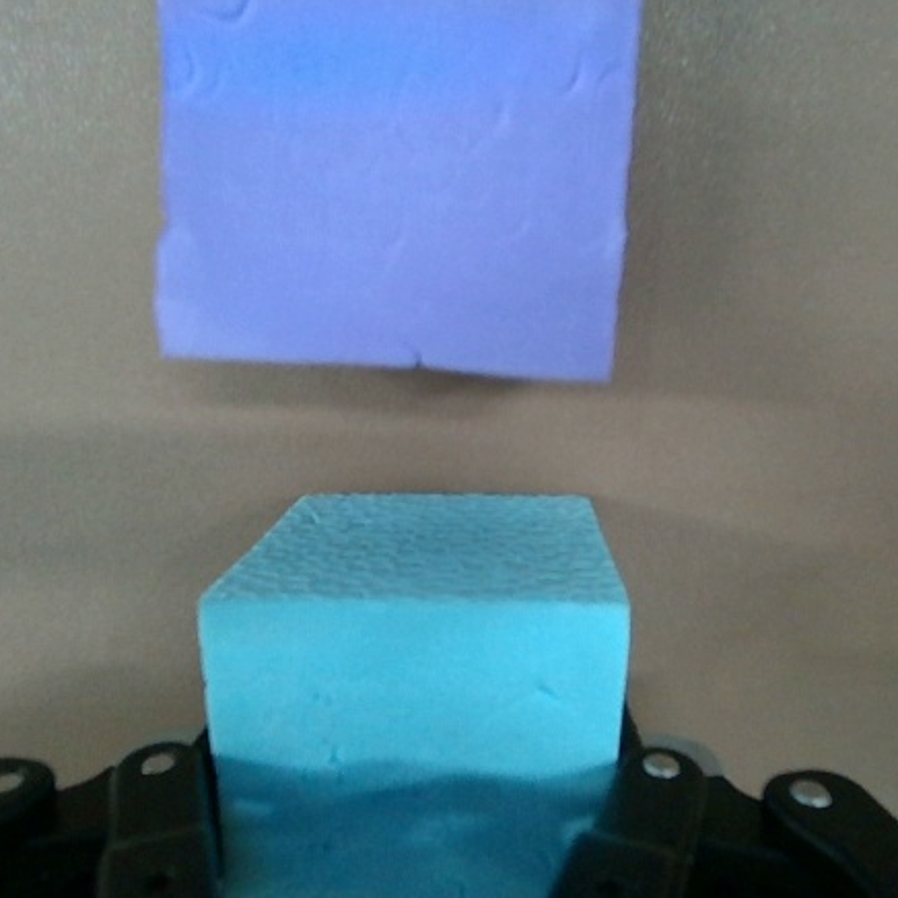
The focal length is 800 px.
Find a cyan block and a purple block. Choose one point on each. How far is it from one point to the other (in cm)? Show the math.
Cyan block: pixel (412, 620), depth ≈ 10.3 cm
Purple block: pixel (398, 136), depth ≈ 9.9 cm
Gap across the image ≈ 6.1 cm
Depth gap = 10.3 - 9.9 = 0.4 cm
Total distance = √(gap across the image² + depth gap²) = √(6.1² + 0.4²) = 6.1 cm
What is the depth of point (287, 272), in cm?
10.2
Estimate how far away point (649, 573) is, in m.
0.171
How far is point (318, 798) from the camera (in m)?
0.110
